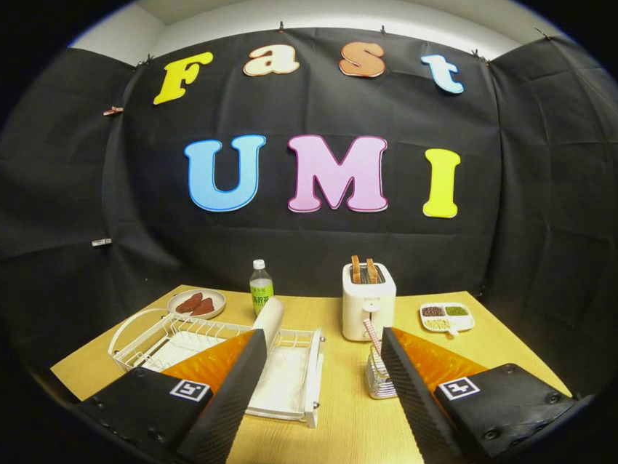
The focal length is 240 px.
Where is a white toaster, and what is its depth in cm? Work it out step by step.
Pixel: (368, 300)
Opposite edges: (342, 301), (394, 301)
Size in pixels = 394 - 342 = 52 px
Actual size: about 11.7 cm
Depth = focal length * actual size / size in pixels = 240 * 11.7 / 52 = 54.0 cm
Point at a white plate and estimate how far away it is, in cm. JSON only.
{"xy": [210, 294], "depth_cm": 74.0}
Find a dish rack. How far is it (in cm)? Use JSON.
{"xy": [181, 334], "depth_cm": 49.0}
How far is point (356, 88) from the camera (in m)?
0.72
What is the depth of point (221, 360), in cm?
9.6
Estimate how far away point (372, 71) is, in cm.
70.8
